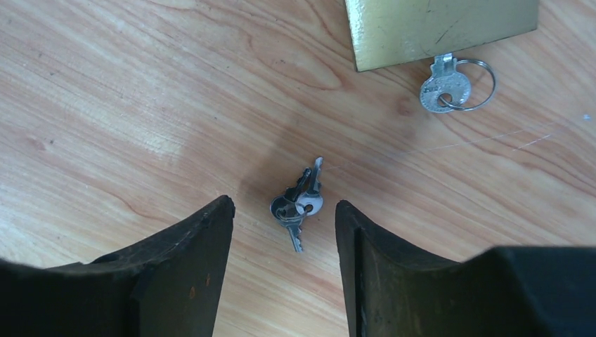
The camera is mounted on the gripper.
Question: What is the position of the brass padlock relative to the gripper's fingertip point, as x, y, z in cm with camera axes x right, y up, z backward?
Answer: (4.7, 6.8, 3.8)

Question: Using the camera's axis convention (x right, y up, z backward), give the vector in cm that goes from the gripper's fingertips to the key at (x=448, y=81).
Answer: (6.9, 5.3, 2.6)

